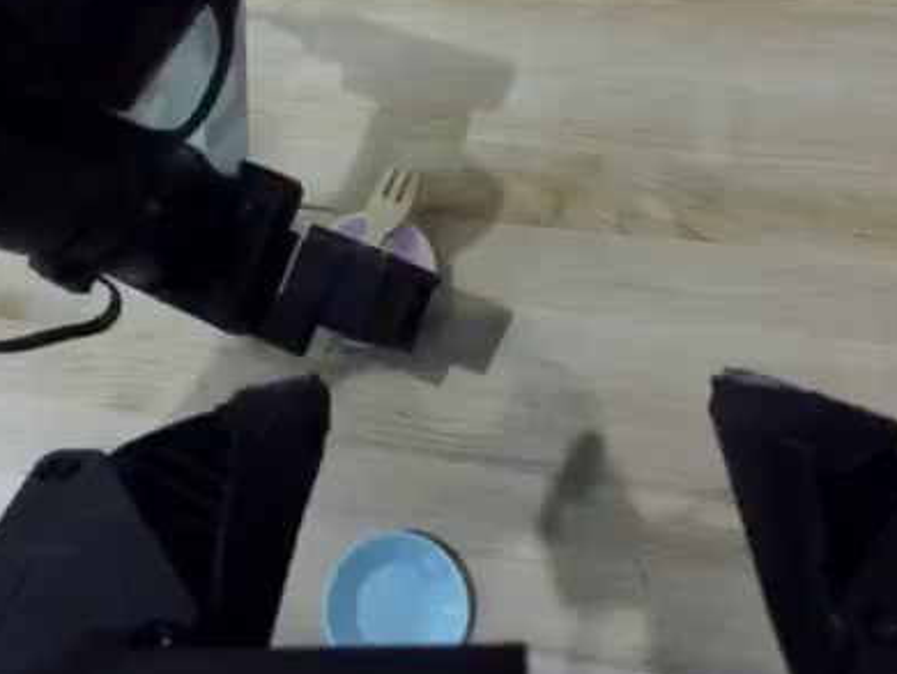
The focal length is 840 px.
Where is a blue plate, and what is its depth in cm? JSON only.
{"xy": [399, 592], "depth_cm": 44.4}
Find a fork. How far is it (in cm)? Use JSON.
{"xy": [382, 196], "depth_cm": 48.7}
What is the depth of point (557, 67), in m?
0.493
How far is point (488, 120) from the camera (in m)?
0.494
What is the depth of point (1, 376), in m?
0.518
